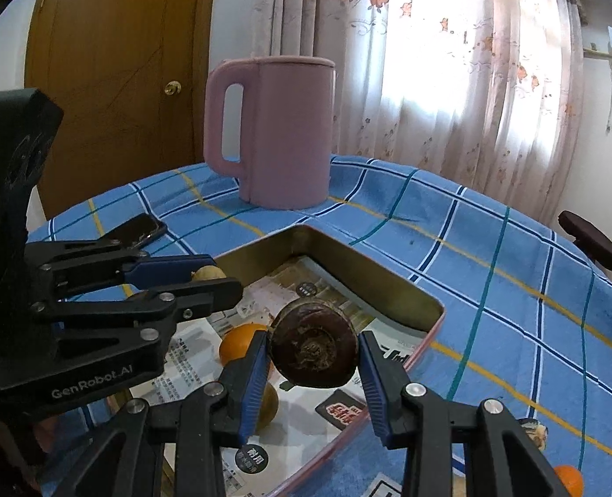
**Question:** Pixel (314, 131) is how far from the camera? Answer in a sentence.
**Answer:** The camera is 13.1 inches from pixel (314, 131).

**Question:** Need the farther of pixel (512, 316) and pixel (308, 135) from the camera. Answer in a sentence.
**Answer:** The more distant is pixel (308, 135).

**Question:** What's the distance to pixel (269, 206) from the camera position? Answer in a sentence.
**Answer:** Pixel (269, 206) sits about 14.6 inches away.

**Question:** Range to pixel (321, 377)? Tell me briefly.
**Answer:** Looks like 4.0 inches.

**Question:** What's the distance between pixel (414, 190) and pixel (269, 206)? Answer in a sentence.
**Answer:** It's about 8.2 inches.

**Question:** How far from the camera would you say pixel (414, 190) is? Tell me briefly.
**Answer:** Around 14.1 inches.

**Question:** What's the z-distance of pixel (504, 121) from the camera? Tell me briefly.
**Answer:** Depth: 41.3 inches.

